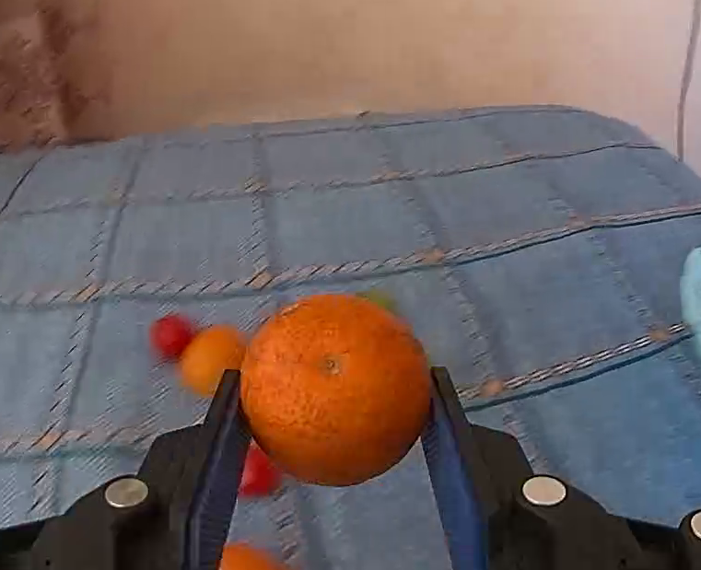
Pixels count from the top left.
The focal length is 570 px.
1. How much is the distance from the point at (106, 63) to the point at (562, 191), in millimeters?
about 1030 millimeters
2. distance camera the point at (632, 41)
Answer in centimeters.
about 123.1 centimeters
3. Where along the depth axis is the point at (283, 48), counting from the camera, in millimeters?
about 1148 millimeters
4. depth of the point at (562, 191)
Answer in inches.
about 18.6 inches
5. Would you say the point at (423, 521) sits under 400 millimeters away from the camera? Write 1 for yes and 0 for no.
1
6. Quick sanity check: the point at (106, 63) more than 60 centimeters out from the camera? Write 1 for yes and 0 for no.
1
